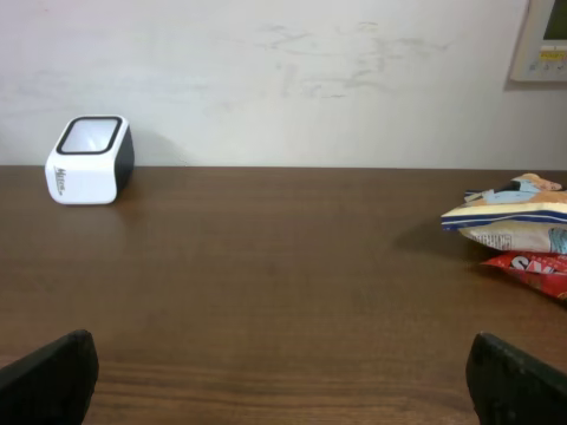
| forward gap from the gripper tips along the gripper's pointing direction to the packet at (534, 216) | 20 centimeters |
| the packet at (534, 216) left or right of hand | Right |
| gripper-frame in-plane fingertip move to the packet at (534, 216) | Right: 20 centimeters, down: 6 centimeters |
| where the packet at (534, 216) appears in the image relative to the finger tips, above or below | Above |
